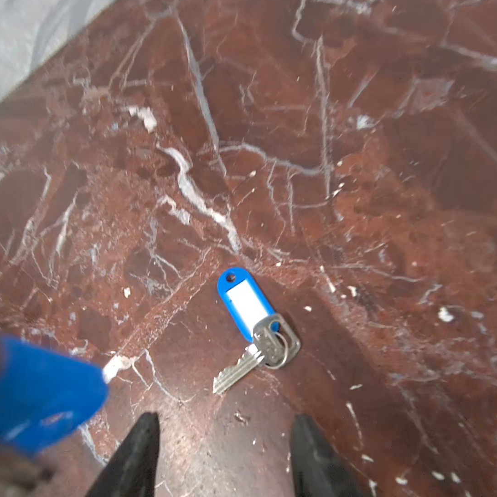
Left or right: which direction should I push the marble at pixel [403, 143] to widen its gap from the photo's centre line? right
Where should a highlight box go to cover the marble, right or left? right
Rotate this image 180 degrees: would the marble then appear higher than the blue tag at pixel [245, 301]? no
